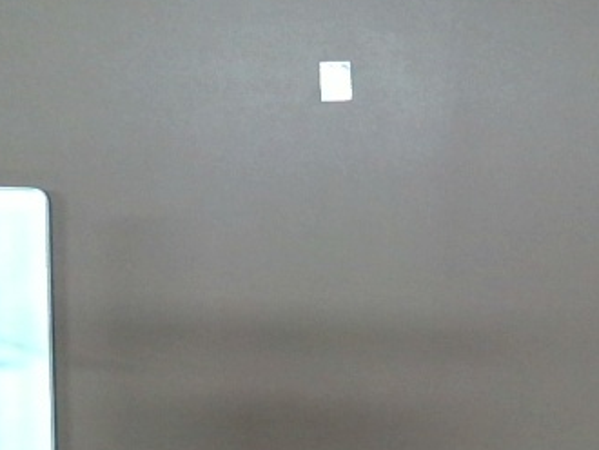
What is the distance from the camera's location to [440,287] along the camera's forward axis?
573mm

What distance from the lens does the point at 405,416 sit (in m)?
0.580

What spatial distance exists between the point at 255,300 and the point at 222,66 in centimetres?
18.8

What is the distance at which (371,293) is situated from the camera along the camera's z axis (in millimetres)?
575

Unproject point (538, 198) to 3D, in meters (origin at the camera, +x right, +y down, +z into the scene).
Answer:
(0.195, -0.021, 0.567)

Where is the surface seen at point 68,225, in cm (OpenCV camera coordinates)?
(-18.6, 0.2, 57.6)

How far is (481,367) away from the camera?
576 mm

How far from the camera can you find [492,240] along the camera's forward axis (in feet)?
1.869

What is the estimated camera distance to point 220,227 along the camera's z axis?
1.883 feet

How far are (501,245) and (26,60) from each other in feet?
1.333

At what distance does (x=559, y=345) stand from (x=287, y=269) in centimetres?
23.6

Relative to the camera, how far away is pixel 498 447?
58.0 centimetres

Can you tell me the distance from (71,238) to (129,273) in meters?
0.054

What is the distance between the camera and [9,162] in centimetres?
57.4

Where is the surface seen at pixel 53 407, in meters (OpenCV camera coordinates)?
(-0.204, 0.152, 0.584)

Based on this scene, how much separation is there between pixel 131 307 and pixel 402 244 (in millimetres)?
227

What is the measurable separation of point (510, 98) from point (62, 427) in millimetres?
457

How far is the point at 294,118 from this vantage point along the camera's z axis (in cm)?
56.7
